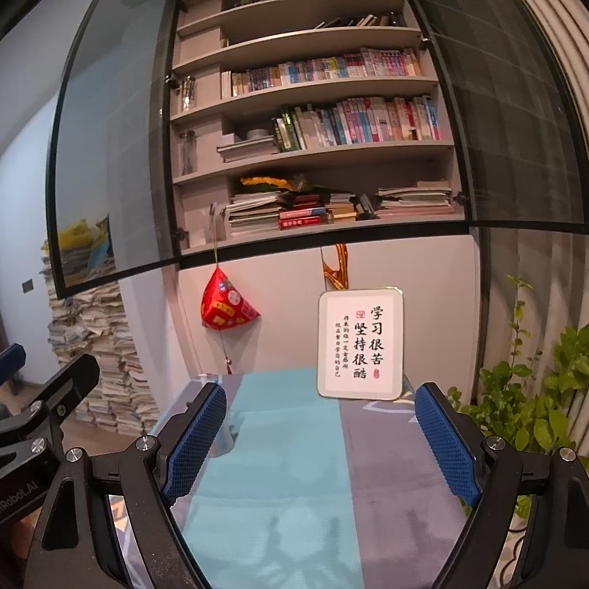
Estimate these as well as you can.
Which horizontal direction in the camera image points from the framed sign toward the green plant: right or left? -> right
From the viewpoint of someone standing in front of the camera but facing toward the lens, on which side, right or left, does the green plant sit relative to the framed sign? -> left
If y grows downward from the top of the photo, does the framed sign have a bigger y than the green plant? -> no
